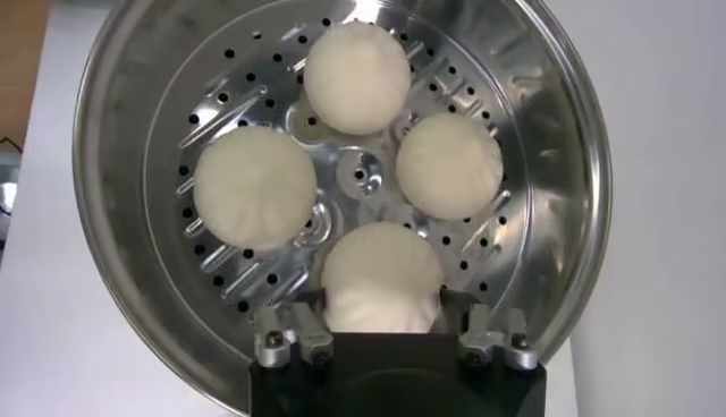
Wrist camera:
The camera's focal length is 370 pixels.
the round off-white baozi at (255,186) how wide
Around 72mm
